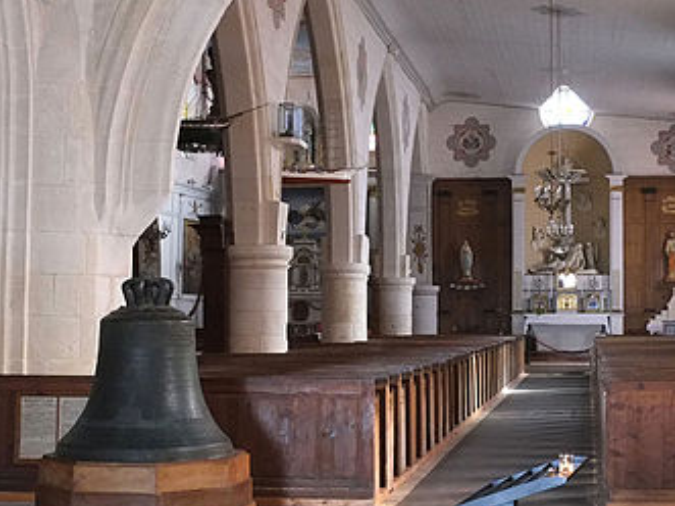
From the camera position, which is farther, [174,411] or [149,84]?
[149,84]

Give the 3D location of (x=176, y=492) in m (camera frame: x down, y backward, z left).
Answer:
(1.14, -6.63, 0.76)

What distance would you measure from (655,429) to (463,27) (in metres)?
11.5

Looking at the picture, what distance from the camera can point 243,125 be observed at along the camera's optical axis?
44.3 ft

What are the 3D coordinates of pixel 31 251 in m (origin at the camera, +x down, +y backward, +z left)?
(-0.01, -8.60, 1.88)

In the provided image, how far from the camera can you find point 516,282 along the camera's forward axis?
2347 centimetres

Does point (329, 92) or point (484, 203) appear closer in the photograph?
point (329, 92)

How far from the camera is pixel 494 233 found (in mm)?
23759

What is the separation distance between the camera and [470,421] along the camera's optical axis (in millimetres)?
13022

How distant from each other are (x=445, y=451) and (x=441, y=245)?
13.5 meters

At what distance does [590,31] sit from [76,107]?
10.1m

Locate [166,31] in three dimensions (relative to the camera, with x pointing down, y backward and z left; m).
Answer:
(-1.41, -8.83, 1.09)

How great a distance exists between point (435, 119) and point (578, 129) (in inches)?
96.9

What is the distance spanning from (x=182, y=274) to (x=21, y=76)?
42.5 feet

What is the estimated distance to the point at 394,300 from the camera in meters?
20.6

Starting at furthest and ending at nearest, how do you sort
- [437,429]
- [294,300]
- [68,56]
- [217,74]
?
[294,300]
[217,74]
[437,429]
[68,56]

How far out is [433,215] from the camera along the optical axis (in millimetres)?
23786

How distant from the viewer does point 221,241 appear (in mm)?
17427

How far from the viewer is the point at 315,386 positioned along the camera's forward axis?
7.87m

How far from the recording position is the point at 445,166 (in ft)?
78.4

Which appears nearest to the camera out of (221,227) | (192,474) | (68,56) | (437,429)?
(192,474)

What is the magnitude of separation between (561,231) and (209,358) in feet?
42.6

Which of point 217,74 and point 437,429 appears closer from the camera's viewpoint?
point 437,429
